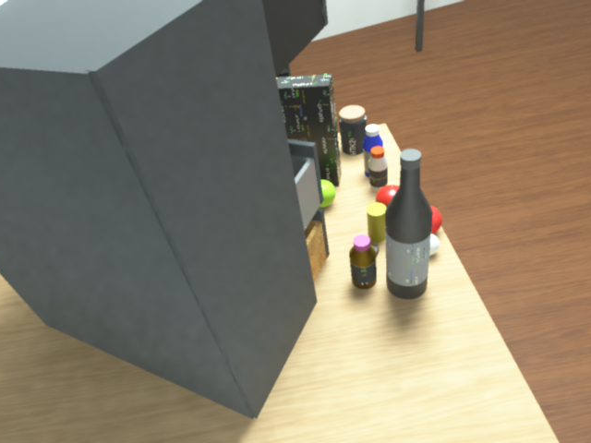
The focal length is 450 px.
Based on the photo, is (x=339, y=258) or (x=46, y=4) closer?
(x=46, y=4)

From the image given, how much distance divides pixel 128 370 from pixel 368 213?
21.68 inches

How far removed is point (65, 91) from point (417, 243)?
56.9 cm

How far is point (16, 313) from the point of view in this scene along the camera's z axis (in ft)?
3.168

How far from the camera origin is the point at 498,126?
100.60 inches

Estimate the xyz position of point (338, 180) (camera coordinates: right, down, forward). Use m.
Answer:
(0.105, -0.100, 1.106)

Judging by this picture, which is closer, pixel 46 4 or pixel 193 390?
pixel 46 4

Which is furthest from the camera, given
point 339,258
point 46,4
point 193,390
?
point 339,258

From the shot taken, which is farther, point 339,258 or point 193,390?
point 339,258

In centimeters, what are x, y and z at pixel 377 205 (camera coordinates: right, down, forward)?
(16.8, -3.3, 93.5)

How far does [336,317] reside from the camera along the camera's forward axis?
84.3cm

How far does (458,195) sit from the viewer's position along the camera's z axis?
2.198 meters

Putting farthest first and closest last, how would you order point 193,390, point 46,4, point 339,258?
point 339,258, point 193,390, point 46,4

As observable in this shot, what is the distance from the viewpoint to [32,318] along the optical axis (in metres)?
0.947

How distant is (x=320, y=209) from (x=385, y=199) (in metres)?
0.192

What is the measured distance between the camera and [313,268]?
876 millimetres

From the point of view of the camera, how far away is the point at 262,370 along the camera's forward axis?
2.314 ft

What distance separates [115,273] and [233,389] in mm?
248

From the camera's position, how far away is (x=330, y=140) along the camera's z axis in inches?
40.59

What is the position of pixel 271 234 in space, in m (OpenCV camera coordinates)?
(-0.033, 0.019, 0.640)

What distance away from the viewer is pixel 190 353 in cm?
64.1

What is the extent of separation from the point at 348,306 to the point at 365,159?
0.402 metres

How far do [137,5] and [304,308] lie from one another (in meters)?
0.557
